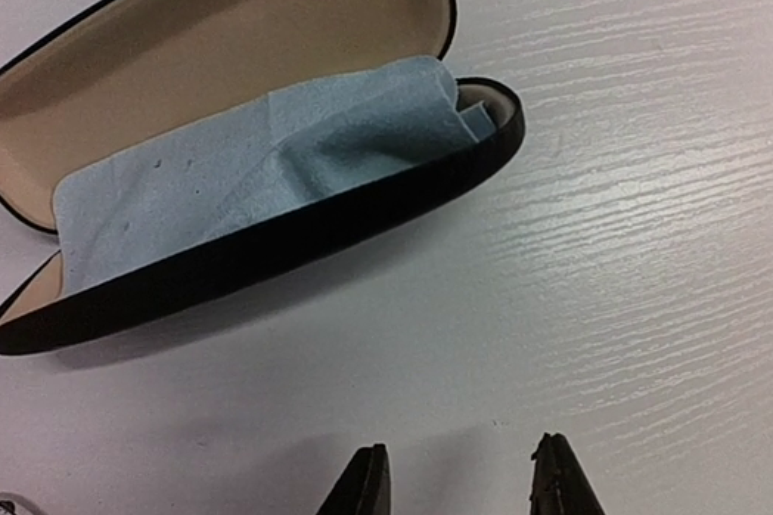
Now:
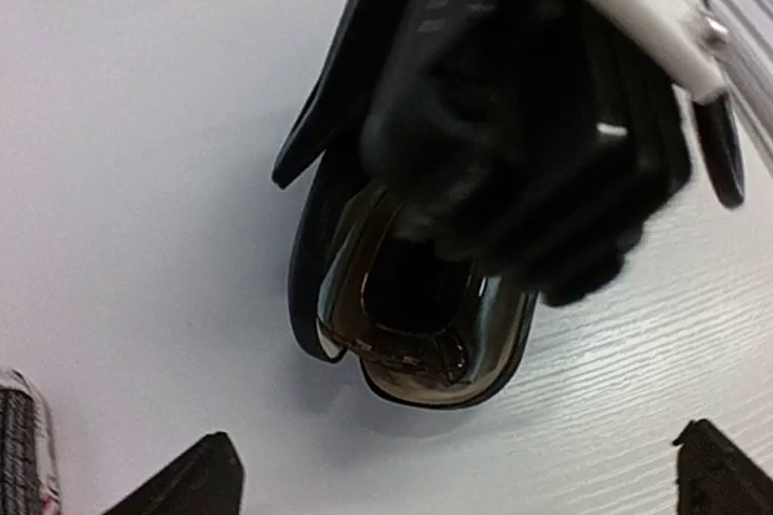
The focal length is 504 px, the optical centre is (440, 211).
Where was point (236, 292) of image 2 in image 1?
[253, 399]
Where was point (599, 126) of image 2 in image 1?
moved
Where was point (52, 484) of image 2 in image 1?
out of view
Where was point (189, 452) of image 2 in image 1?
on the gripper
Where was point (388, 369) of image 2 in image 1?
moved
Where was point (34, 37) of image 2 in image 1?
out of view
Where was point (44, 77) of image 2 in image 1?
out of view
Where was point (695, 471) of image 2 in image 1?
on the gripper
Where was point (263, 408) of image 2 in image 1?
out of view
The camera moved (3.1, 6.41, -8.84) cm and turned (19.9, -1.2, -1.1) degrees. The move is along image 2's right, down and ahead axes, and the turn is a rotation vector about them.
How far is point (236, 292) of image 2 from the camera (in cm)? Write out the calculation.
Same point in image 1: (253, 399)
Lens distortion: too large to triangulate
Estimated depth ~ 19.9 cm
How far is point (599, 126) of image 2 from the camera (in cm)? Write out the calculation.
Same point in image 1: it moved, so can't triangulate
Estimated depth ~ 4.1 cm
